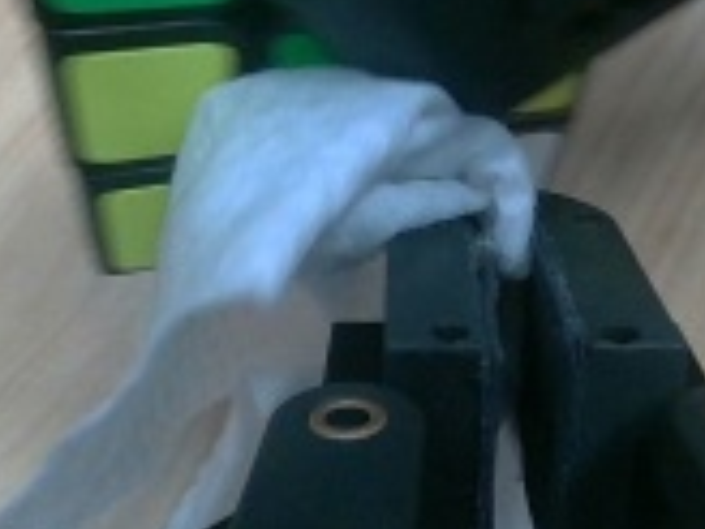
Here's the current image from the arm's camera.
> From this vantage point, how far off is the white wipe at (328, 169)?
0.073 m
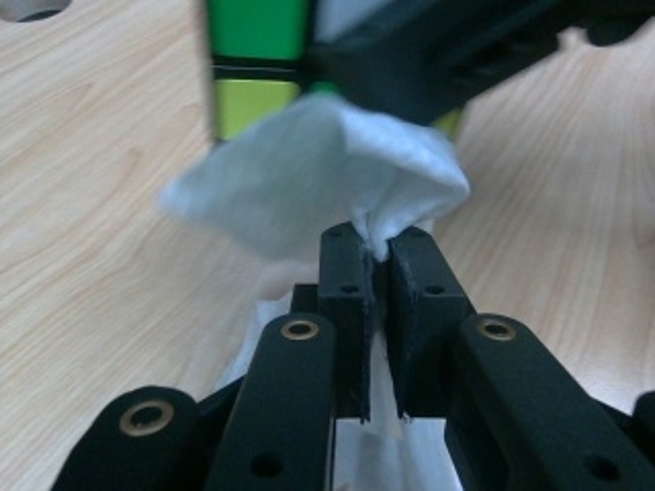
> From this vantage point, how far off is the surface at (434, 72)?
0.076 m
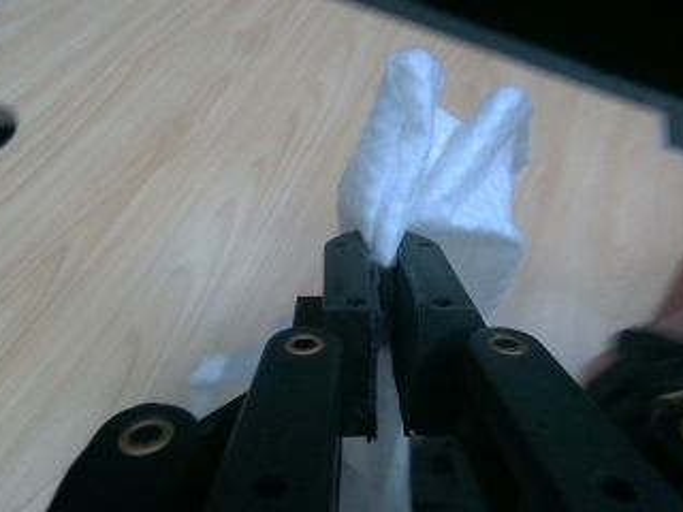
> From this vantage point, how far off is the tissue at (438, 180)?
0.128 m
